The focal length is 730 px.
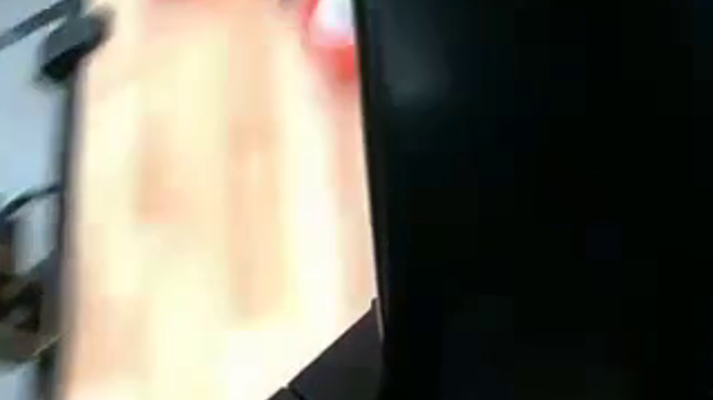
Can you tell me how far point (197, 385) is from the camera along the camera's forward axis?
336mm

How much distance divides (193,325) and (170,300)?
0.070 ft

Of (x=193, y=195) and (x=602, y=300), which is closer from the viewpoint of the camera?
(x=602, y=300)

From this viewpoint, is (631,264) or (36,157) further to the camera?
(36,157)

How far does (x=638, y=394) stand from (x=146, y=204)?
36.0 centimetres

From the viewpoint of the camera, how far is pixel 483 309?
6.5 centimetres

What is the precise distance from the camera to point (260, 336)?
0.328 metres

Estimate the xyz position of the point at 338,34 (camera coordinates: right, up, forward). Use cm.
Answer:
(-0.7, 7.7, 34.1)

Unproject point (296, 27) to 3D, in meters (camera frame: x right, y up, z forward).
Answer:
(-0.031, 0.092, 0.395)

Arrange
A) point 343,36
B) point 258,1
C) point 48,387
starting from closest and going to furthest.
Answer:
point 343,36 → point 48,387 → point 258,1

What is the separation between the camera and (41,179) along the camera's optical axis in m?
0.459

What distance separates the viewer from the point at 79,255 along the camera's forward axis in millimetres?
413

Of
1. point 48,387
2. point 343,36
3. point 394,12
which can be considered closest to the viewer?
point 394,12

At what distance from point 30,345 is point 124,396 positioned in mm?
55

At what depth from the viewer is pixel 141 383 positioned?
0.354 meters

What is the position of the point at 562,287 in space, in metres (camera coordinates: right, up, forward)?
(0.018, -0.008, 0.062)

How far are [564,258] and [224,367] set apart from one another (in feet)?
0.952

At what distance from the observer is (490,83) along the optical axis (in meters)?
0.054

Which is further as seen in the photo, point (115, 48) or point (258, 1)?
point (115, 48)

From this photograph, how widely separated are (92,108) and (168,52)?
6.0cm

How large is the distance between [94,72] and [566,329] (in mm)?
455

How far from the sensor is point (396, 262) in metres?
0.064

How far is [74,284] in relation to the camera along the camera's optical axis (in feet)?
1.327
